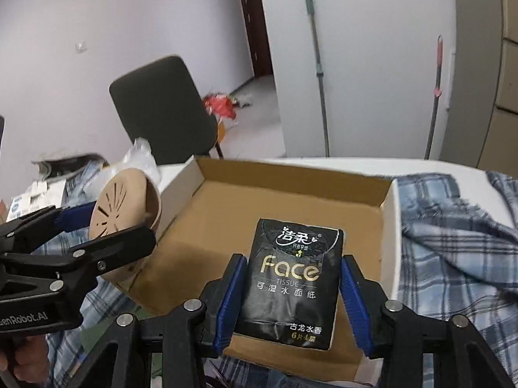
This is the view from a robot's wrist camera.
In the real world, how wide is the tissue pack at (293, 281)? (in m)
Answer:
~0.044 metres
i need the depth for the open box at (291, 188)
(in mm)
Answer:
~267 millimetres
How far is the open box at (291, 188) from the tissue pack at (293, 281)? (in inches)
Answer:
~6.6 inches
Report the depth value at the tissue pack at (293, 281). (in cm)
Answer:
~10.7 centimetres
